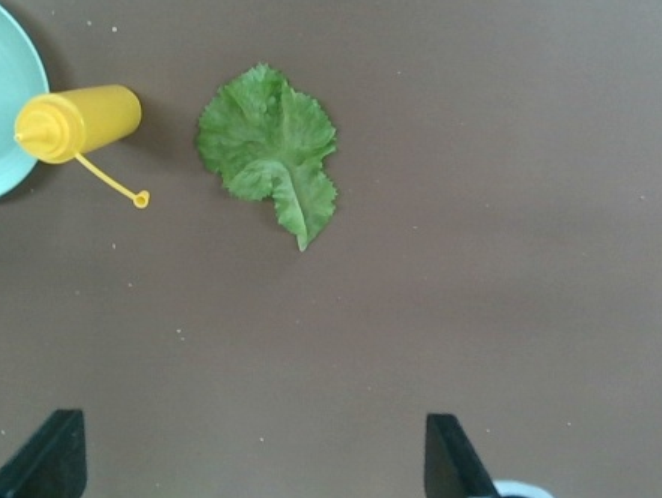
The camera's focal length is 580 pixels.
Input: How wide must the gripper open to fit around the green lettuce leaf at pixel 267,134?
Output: About 14.1 centimetres, judging by the image.
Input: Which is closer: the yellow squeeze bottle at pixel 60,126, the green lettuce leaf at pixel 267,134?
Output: Closer: the yellow squeeze bottle
